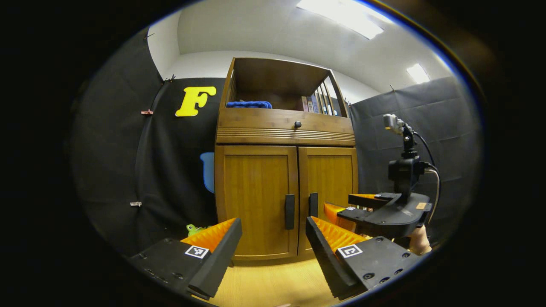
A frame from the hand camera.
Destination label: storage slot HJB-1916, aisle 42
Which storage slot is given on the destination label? The storage slot is HJB-1916.
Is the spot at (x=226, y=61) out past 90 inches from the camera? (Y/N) N
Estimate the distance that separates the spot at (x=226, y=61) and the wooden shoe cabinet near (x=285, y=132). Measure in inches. The straight-line distance between the spot at (x=226, y=61) and the wooden shoe cabinet near (x=285, y=132) is 55.2 inches.
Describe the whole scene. A wooden cabinet with two closed doors and an open upper compartment stands on a light floor, with something blue and a row of upright books or similar items in the compartment. Black sheets hang on either side, and a yellow letter F is on the left one. Black and orange gripper fingers reach in from the bottom, and another device with a small camera on it is at the right.
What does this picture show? It is a fisheye view of a brown wooden cabinet with two closed doors, with gripper fingers in front of it and black cloth hanging on both sides.
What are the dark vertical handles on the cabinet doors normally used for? Pulling the doors open
